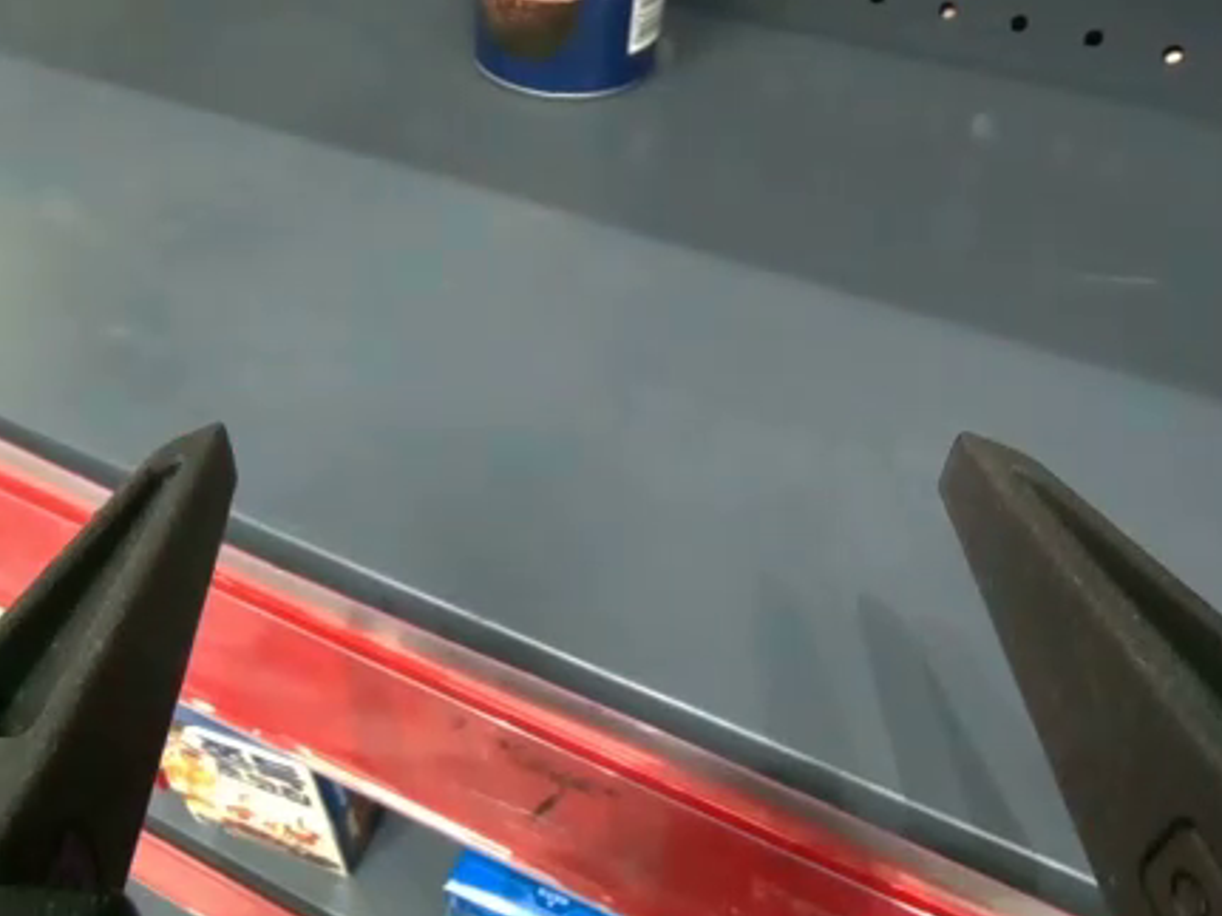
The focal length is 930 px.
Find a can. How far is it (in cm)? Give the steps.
Position in the image: (568, 29)
Endpoints: (477, 38), (659, 38)
Span in the image = 659 − 477 = 182 px
Physical span ≈ 6.9 cm
Distance = focal length × physical span / span in the image = 930 × 6.9 / 182 = 35.3 cm
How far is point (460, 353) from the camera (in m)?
0.251
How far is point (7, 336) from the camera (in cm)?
25.2
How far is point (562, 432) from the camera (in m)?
0.233
